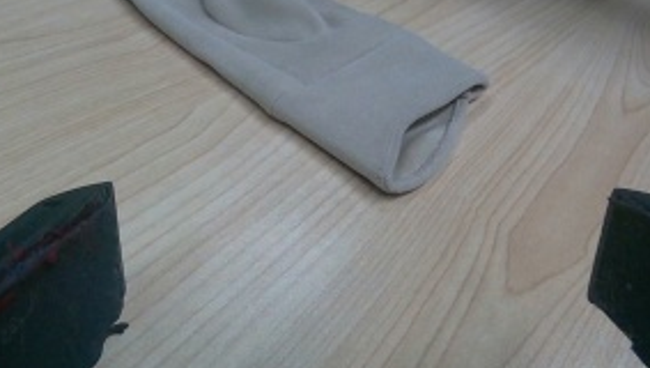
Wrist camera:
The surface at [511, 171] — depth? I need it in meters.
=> By my estimate, the surface at [511, 171] is 0.189 meters from the camera.
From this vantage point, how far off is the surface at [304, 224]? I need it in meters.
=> The estimated depth of the surface at [304, 224] from the camera is 0.159 meters.
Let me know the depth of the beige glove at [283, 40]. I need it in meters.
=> The picture puts the beige glove at [283, 40] at a depth of 0.239 meters.
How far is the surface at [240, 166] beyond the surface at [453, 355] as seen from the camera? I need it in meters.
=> Taking the surface at [453, 355] as the reference, the surface at [240, 166] is farther away by 0.042 meters.
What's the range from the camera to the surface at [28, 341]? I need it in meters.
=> From where the picture was taken, the surface at [28, 341] is about 0.061 meters away.
